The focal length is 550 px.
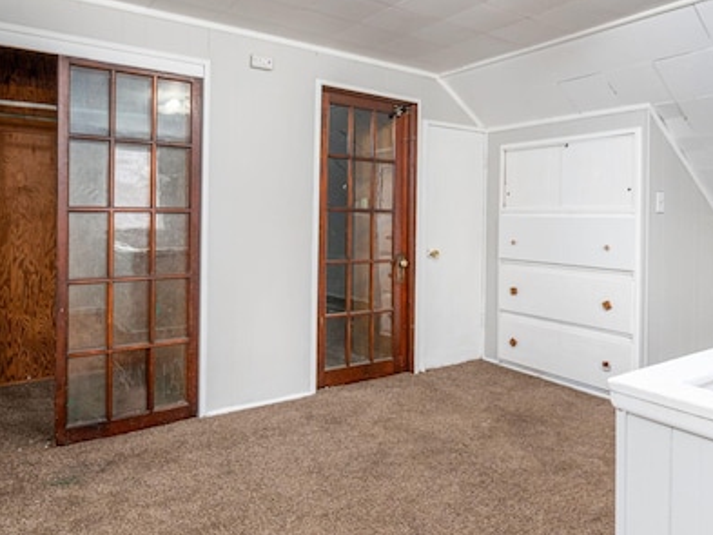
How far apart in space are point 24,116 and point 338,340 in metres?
2.57

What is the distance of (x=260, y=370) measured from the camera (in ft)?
11.8

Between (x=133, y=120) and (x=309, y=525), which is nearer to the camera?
(x=309, y=525)

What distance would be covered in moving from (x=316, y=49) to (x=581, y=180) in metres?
2.02

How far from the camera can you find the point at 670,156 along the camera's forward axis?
11.2 feet

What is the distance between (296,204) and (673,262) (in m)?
2.53

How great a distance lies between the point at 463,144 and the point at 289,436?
8.39 ft

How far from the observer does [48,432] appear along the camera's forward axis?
3.26 m

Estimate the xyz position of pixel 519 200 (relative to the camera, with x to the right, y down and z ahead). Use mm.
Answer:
(1281, -527, 4146)

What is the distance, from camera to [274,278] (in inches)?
141

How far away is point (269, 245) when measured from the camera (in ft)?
11.7

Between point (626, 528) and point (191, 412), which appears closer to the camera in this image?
point (626, 528)

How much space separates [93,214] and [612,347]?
321 centimetres

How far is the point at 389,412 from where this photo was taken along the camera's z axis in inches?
134

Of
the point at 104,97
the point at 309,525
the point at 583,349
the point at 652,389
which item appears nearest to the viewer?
the point at 652,389

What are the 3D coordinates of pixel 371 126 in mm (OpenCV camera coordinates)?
(117, -1035, 3944)

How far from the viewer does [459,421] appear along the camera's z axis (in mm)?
3215

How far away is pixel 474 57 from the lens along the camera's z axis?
3.65 meters

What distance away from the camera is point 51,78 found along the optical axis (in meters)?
4.01

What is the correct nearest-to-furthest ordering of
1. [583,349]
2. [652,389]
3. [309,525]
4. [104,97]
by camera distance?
[652,389] → [309,525] → [104,97] → [583,349]

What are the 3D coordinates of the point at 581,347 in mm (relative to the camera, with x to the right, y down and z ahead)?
(1569, 550, 3718)

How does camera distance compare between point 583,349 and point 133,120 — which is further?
point 583,349

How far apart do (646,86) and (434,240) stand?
72.1 inches
